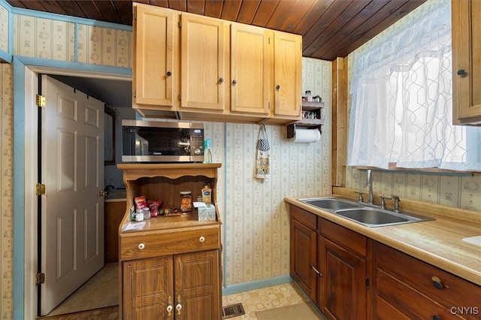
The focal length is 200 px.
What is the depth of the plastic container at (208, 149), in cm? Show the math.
Edge pixels: (207, 138), (207, 163)
True span ≈ 23.0 cm
Apparent span = 163 - 138 = 25 px
Depth = focal length × true span / apparent span = 200 × 23.0 / 25 = 184.0 cm
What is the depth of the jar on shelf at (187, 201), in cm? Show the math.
Edge pixels: (186, 191), (186, 212)
True span ≈ 17.9 cm
Apparent span = 212 - 191 = 21 px
Depth = focal length × true span / apparent span = 200 × 17.9 / 21 = 170.5 cm
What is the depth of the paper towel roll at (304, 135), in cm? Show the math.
Edge pixels: (291, 138), (320, 137)
True span ≈ 29.2 cm
Apparent span = √((320 - 291)² + (138 - 137)²) = 29 px
Depth = focal length × true span / apparent span = 200 × 29.2 / 29 = 201.4 cm
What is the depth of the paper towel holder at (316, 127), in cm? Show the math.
Edge pixels: (286, 131), (321, 129)
True span ≈ 35.9 cm
Apparent span = √((321 - 286)² + (131 - 129)²) = 35 px
Depth = focal length × true span / apparent span = 200 × 35.9 / 35 = 205.1 cm
